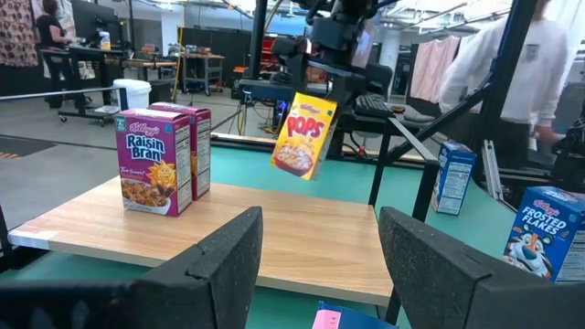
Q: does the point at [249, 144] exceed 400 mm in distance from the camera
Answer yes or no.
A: Yes.
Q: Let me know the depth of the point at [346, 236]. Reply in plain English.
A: The image puts the point at [346, 236] at a depth of 355 mm.
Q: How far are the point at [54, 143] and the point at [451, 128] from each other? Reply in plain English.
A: A string stretched from the point at [54, 143] to the point at [451, 128] would measure 3091 mm.
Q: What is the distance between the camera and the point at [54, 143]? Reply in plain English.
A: The depth at the point at [54, 143] is 2550 mm.
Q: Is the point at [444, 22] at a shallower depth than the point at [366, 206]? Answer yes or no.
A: No.
